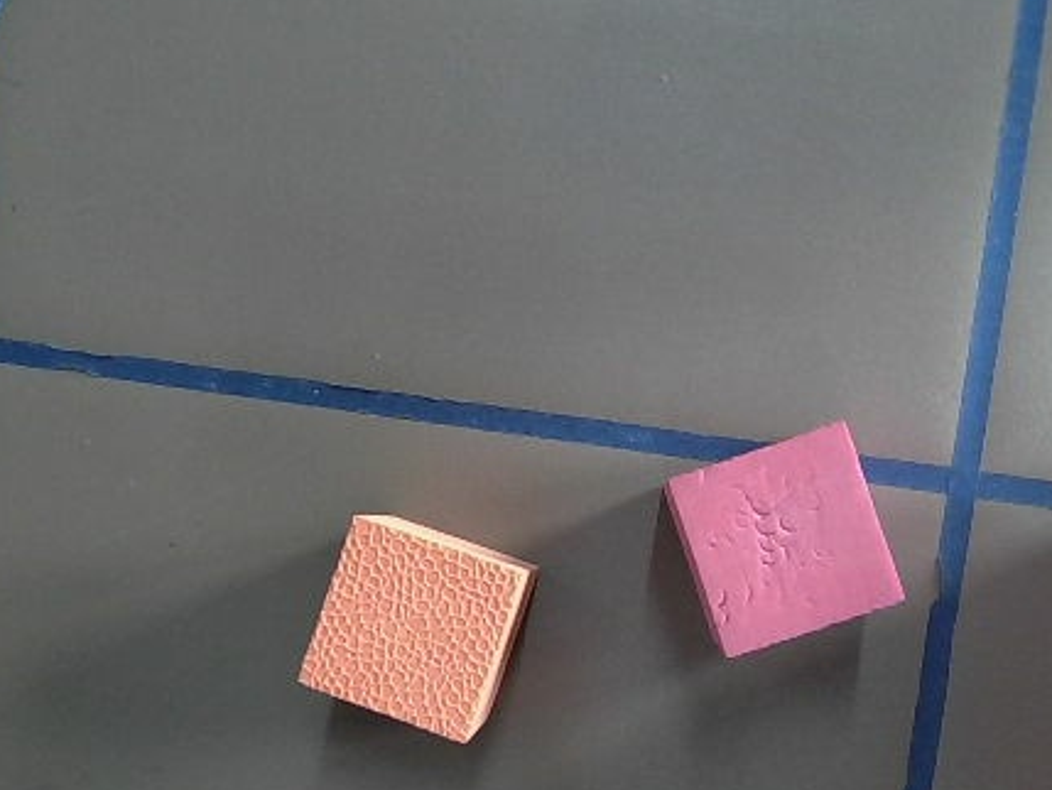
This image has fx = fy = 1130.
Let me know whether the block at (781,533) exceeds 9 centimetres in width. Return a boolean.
false
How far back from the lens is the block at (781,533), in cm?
36.4
